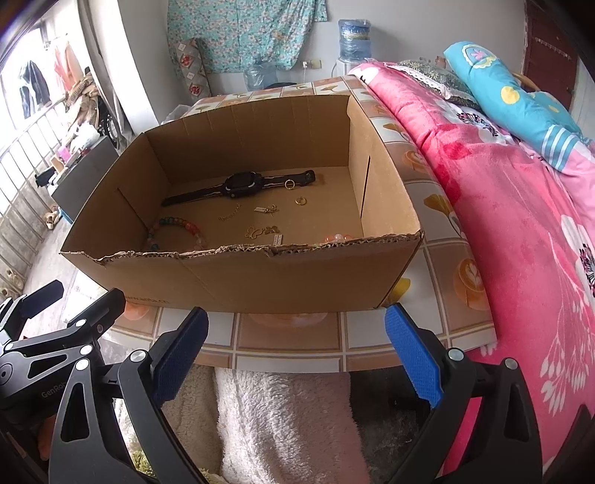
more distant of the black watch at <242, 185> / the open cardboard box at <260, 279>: the black watch
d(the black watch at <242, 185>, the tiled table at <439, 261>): 10.0 in
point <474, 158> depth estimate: 9.9 in
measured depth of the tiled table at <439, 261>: 8.0 in
